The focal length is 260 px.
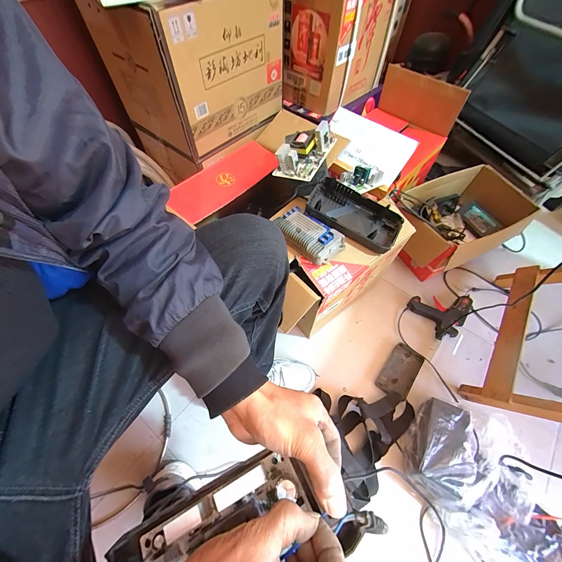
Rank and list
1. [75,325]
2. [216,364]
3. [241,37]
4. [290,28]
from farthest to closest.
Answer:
1. [290,28]
2. [241,37]
3. [75,325]
4. [216,364]

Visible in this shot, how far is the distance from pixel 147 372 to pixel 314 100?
3.043ft

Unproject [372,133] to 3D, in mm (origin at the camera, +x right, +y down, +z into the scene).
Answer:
(269, -432, 761)

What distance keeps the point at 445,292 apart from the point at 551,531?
574 mm

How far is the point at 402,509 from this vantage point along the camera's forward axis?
1.904 feet

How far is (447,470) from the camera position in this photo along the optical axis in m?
0.536

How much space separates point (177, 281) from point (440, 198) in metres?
1.068

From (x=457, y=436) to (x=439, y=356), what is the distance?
23.3 cm

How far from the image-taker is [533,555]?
0.510 metres

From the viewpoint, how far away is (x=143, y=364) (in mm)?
311

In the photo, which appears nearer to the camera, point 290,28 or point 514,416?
point 514,416

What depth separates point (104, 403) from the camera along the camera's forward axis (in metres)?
0.286

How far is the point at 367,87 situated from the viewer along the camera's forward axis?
3.109 feet

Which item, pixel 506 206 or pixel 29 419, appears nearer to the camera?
pixel 29 419

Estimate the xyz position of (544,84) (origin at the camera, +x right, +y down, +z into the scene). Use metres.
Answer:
(0.694, -0.518, 0.683)

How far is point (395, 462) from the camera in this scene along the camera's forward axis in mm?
629

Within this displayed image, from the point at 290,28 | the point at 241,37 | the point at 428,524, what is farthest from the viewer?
the point at 290,28

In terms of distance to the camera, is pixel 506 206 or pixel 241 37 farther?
pixel 506 206

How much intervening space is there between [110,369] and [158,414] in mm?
471

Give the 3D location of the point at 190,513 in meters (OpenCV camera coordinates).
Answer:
(-0.081, 0.207, 0.230)

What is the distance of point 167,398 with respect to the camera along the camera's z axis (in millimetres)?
698

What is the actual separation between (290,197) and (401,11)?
1207mm

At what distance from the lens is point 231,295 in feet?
1.092
